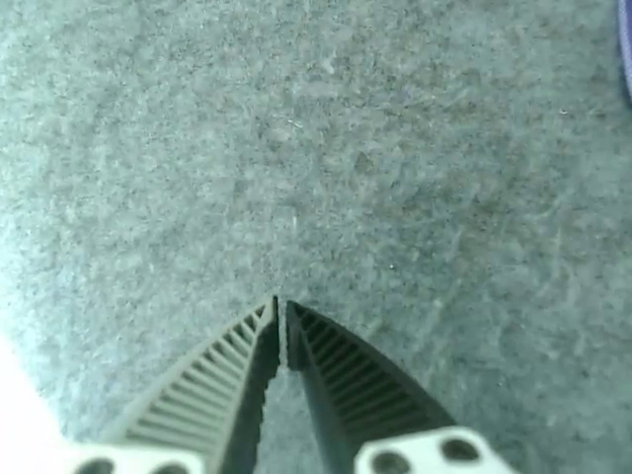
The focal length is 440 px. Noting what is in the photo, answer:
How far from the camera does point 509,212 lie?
16.2 cm

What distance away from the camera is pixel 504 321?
0.496ft

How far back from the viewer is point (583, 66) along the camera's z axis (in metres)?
0.177

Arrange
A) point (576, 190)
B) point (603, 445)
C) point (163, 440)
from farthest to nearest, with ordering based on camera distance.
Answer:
point (576, 190)
point (603, 445)
point (163, 440)

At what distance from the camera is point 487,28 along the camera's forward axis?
18.4cm

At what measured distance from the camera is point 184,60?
0.187 meters

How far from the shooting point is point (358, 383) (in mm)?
96

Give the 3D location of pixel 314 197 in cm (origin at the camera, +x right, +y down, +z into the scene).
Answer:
(0.0, -1.5, 16.7)

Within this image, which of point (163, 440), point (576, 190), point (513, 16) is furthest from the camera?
point (513, 16)

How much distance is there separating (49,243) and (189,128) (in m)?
0.067

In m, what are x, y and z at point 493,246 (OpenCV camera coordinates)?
(0.063, 0.003, 0.158)

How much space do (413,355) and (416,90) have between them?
102 millimetres

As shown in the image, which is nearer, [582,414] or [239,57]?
[582,414]

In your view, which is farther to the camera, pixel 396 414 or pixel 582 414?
pixel 582 414

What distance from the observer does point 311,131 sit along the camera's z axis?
0.175m

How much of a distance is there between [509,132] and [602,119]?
0.118ft

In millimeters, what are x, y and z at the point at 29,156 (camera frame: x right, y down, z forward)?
(-113, -32, 177)

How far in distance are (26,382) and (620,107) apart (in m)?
0.239

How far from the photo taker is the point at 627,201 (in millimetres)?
161

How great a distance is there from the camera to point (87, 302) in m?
0.160

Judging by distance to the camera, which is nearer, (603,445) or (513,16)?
(603,445)

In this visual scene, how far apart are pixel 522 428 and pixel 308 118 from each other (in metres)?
0.132

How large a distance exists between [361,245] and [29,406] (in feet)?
0.415
